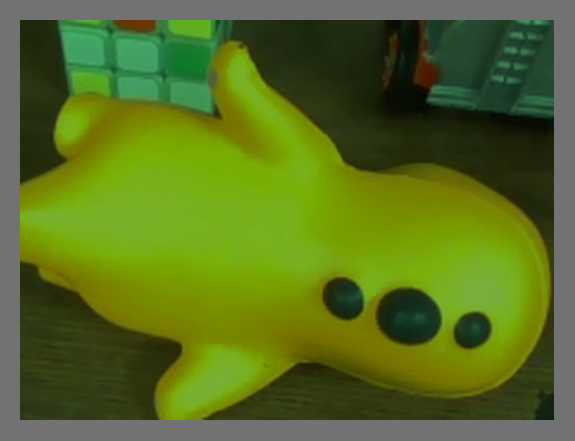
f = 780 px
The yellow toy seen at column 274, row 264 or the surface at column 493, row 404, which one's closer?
The yellow toy seen at column 274, row 264.
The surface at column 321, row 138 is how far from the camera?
19.9 centimeters.
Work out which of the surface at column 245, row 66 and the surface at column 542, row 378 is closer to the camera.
The surface at column 245, row 66.
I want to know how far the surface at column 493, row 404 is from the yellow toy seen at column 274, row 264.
8.5 centimeters.
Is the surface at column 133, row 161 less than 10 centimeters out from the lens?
No.
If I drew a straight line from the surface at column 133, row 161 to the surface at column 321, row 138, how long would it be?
4.8 centimeters.
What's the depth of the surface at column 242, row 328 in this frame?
20.1 centimeters.
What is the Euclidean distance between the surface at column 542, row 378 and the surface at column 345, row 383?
5.7 centimeters.
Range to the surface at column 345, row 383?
23.1 centimeters.
